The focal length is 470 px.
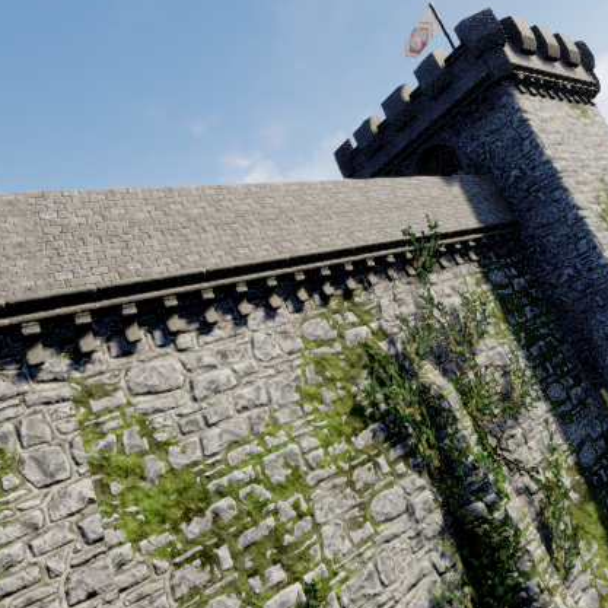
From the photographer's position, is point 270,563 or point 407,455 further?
point 407,455

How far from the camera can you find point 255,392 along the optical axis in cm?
1204

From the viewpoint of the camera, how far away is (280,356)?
42.0 ft

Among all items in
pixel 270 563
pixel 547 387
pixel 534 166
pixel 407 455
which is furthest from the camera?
pixel 534 166

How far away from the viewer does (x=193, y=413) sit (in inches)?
434

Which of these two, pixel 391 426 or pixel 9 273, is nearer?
pixel 9 273

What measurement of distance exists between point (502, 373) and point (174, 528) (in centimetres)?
1275

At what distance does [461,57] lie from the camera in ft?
69.9

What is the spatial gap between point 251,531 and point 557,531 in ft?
35.2

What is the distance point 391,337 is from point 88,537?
32.2ft

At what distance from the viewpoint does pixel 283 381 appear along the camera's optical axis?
12.6 meters

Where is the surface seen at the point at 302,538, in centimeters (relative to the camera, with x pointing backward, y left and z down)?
(-1143, 5, 545)

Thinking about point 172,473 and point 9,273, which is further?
point 172,473

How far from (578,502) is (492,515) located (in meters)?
5.81

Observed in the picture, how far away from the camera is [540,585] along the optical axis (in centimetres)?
1342

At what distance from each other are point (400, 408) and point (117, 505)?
7871mm

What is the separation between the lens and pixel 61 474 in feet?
30.4

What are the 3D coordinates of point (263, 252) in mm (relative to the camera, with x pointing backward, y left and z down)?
(-13065, 1162, -1478)

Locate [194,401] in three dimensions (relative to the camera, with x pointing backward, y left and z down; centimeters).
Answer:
(-1113, 258, 225)

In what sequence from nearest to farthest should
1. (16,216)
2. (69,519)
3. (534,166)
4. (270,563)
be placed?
1. (69,519)
2. (16,216)
3. (270,563)
4. (534,166)

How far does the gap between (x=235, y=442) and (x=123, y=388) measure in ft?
9.54

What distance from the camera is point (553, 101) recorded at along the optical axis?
22785 mm

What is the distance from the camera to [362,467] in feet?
42.6
